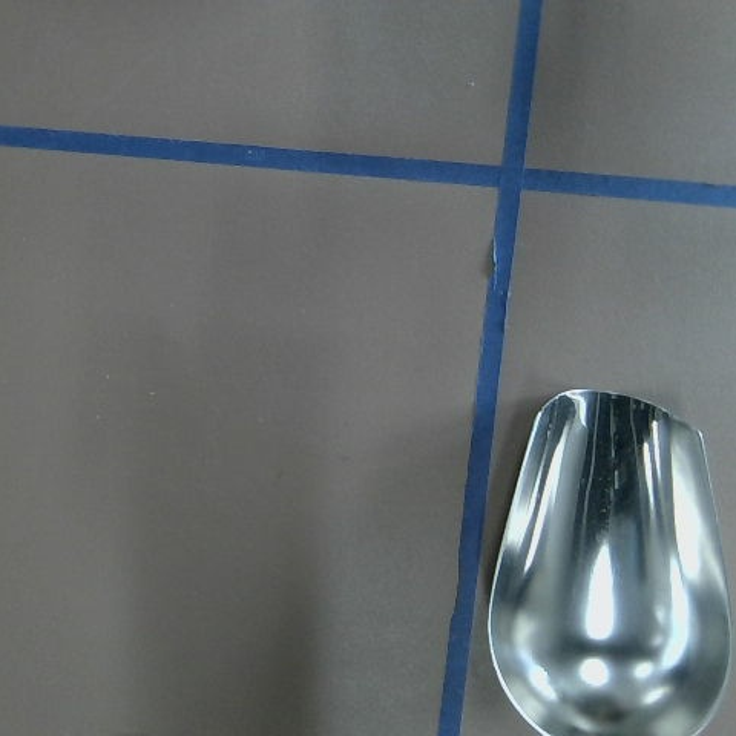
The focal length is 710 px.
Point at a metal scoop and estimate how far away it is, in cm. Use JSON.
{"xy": [604, 560], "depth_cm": 30.9}
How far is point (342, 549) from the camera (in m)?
0.334
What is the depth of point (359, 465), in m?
0.333
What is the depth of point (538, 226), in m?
0.325
